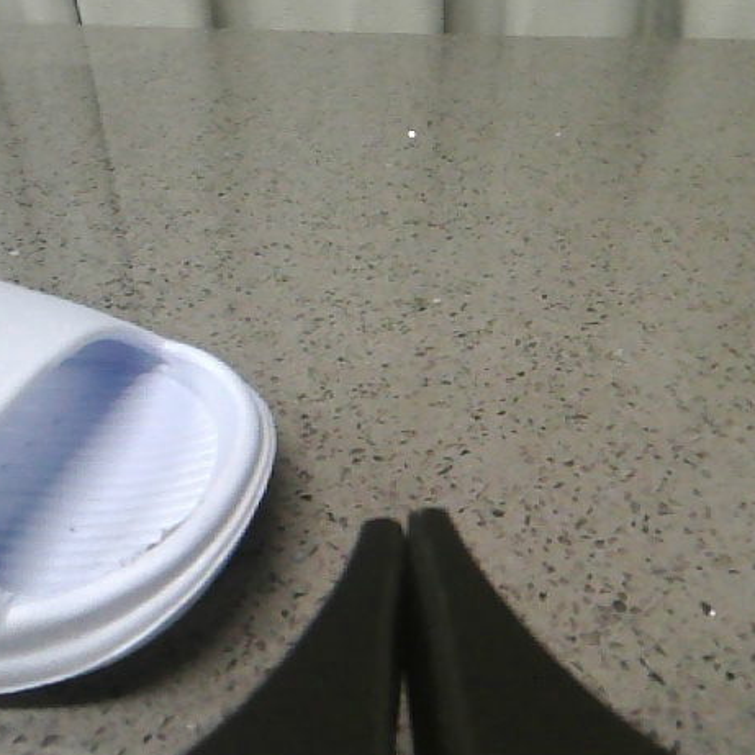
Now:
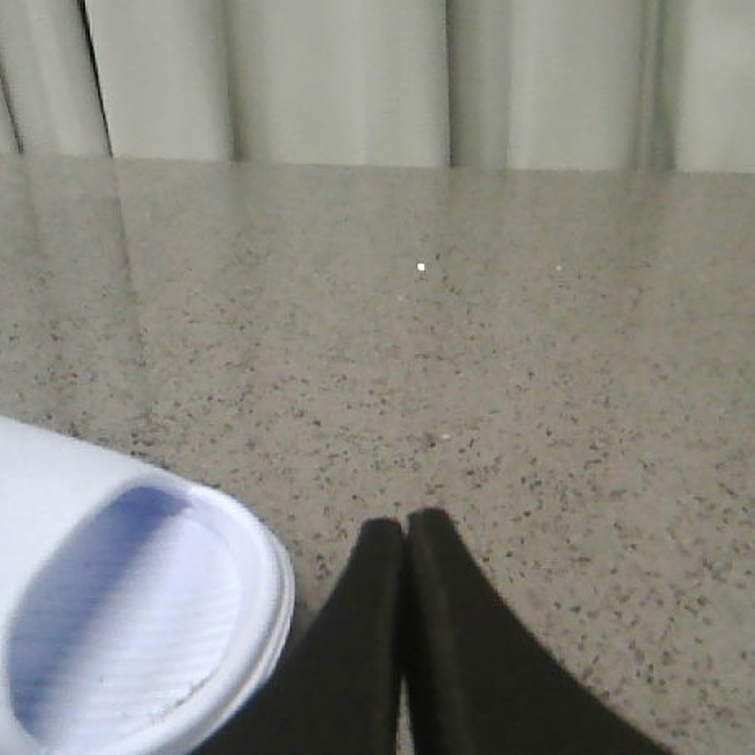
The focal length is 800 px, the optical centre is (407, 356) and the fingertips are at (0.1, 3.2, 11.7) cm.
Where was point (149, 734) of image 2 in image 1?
[120, 577]
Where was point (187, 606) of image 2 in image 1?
[162, 459]
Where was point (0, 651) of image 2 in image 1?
out of view
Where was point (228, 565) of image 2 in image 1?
[205, 419]
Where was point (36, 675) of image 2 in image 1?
[2, 526]
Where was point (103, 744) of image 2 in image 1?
[72, 588]
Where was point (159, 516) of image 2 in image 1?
[133, 373]
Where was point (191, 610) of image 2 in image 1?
[166, 462]
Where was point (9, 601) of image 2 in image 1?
out of view
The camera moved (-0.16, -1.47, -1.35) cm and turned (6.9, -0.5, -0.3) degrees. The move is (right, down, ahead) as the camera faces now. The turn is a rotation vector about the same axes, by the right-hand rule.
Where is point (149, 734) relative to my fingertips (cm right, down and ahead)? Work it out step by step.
Match in image 1: (120, 577)
Lens distortion: small
Corrected for the turn = (120, 577) rotated by (-6.9, 0.5, 0.3) degrees = (115, 682)
Parallax in y = 682 - 734 = -52 px
Pixels from centre = 682 - 356 = 326 px
Depth = (focal length · move down - pixels from centre · move ahead) / parallax = (800 · (-1.47) - 326 · (-1.35)) / (-52) = (-1176 - (-440.1)) / (-52) = -735.9 / (-52) = 14.2 cm
Right of the camera = (x - centre x) · depth / focal length = (149 - 407) · 14.2 / 800 = -4.6 cm
Down from the camera = (y - centre y) · depth / focal length = (734 - 356) · 14.2 / 800 = 6.7 cm
Offset = (right, down, depth) - fingertips = (-4.6, 6.7, 14.2) - (0.1, 3.2, 11.7) = (-4.7, 3.5, 2.5) cm
Would the fingertips close on that exact spot? no
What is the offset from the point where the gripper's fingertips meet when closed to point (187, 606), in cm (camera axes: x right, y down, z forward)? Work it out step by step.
Match in image 1: (162, 459)
Lens distortion: small
Corrected for the turn = (162, 459) rotated by (-6.9, 0.5, 0.3) degrees = (163, 557)
Parallax in y = 557 - 606 = -49 px
Pixels from centre = 557 - 356 = 201 px
Depth = (focal length · move down - pixels from centre · move ahead) / parallax = (800 · (-1.47) - 201 · (-1.35)) / (-49) = (-1176 - (-271.35)) / (-49) = -904.65 / (-49) = 18.5 cm
Right of the camera = (x - centre x) · depth / focal length = (187 - 407) · 18.5 / 800 = -5.1 cm
Down from the camera = (y - centre y) · depth / focal length = (606 - 356) · 18.5 / 800 = 5.8 cm
Offset = (right, down, depth) - fingertips = (-5.1, 5.8, 18.5) - (0.1, 3.2, 11.7) = (-5.2, 2.6, 6.8) cm
Would the fingertips close on that exact spot? no
